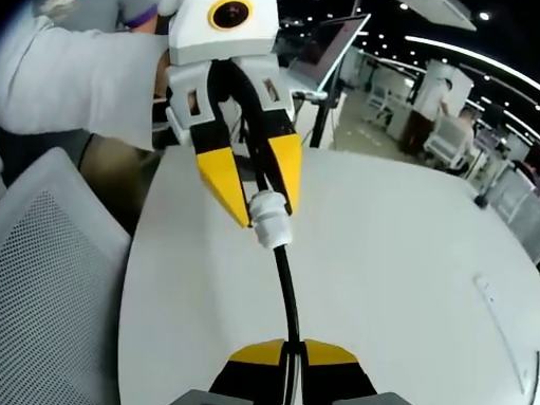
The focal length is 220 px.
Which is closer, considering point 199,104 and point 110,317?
point 199,104

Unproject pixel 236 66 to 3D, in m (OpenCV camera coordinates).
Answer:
(-0.027, -0.106, 0.150)

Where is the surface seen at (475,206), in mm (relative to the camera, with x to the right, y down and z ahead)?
(729, -18, 557)

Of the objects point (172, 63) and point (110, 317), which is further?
point (110, 317)

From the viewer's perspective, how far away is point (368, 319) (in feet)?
0.724

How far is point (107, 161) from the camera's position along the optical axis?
1.383 feet

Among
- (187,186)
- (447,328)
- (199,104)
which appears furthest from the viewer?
(187,186)

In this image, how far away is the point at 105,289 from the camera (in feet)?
0.661

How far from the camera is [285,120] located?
0.142 m

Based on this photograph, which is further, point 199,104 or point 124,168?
point 124,168

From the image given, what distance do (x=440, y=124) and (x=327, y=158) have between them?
2.756 m

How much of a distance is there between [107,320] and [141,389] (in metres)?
0.096

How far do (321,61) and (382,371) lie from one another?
0.624m

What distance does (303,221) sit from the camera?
1.125 feet

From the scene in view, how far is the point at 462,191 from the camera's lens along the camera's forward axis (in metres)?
0.623

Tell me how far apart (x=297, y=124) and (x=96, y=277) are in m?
1.902

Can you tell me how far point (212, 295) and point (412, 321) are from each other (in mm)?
255

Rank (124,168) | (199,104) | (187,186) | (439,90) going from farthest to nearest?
(439,90) > (124,168) > (187,186) > (199,104)

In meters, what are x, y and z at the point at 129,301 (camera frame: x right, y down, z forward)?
(-0.160, 0.104, 0.198)

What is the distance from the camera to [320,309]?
8.98 inches

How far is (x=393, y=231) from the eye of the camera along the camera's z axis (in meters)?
0.360

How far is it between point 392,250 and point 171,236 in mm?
336

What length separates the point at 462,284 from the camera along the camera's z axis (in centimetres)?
27.5
